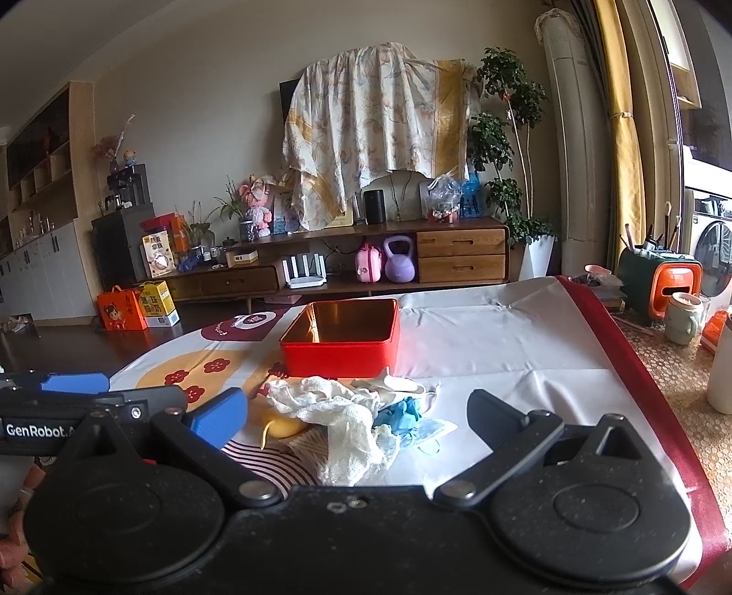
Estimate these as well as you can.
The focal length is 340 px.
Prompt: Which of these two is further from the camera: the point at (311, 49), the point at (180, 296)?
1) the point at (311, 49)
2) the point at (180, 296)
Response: 2) the point at (180, 296)

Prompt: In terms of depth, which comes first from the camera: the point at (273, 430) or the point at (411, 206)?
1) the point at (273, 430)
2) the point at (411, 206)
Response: 1) the point at (273, 430)

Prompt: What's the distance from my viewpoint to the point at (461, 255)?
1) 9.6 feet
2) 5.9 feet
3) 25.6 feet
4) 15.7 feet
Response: 2) 5.9 feet

